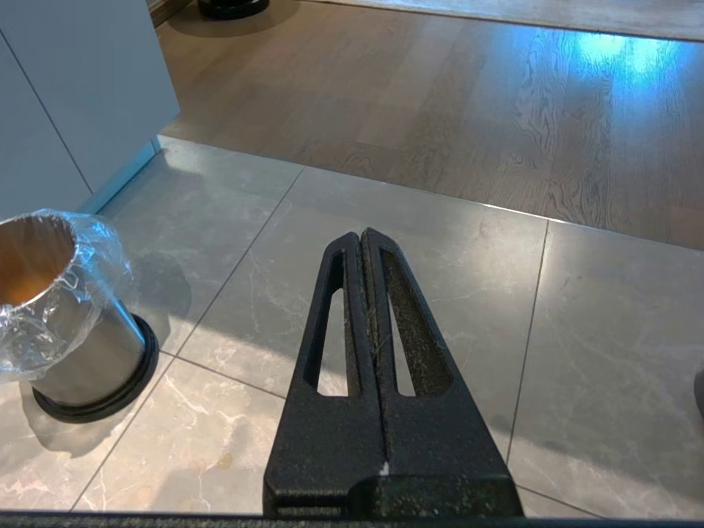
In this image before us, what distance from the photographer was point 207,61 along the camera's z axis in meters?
1.592

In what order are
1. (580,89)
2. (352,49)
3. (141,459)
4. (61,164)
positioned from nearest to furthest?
(141,459) → (61,164) → (580,89) → (352,49)

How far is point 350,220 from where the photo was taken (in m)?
1.081

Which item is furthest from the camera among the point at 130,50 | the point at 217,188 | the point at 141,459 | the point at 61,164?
the point at 217,188

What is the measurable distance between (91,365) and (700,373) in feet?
3.297

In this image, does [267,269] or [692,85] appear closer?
[267,269]

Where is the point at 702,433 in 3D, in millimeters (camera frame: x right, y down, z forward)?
(548, 265, 756)

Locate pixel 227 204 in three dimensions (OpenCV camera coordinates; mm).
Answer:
(-301, -143, 1119)

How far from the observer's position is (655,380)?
2.669 ft

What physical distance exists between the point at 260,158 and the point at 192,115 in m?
0.320

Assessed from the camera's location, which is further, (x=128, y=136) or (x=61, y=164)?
(x=128, y=136)

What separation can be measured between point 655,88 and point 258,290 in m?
1.307

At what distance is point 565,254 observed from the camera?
0.998 metres

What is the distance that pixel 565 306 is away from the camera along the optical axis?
91.2 centimetres

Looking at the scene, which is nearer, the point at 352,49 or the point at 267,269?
the point at 267,269

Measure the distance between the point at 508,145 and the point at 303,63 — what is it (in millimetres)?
741

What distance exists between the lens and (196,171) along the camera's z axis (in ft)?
3.942

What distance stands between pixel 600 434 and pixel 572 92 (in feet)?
3.410

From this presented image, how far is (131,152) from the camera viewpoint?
3.531 feet

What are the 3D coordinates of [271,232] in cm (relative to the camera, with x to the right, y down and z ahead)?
(-18.3, -6.9, 105.7)

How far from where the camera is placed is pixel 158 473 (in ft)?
2.376

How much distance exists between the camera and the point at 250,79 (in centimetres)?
150.1

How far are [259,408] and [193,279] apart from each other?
1.097 feet
